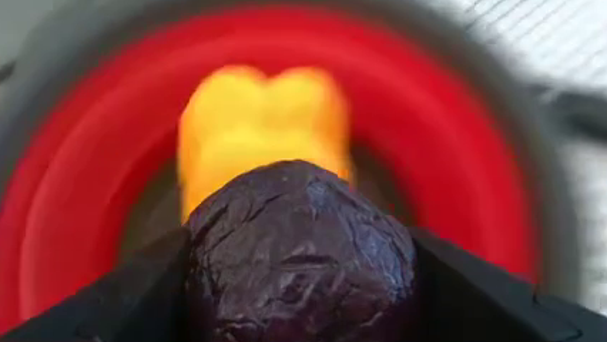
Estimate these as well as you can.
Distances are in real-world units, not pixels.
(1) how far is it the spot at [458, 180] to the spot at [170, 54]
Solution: 12.5 centimeters
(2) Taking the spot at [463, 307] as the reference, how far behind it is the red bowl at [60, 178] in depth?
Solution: 9.5 centimeters
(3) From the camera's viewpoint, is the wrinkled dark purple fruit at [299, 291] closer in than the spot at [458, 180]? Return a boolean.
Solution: True
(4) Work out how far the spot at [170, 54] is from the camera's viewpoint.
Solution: 19.0 centimeters
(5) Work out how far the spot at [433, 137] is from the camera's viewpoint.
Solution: 18.2 centimeters
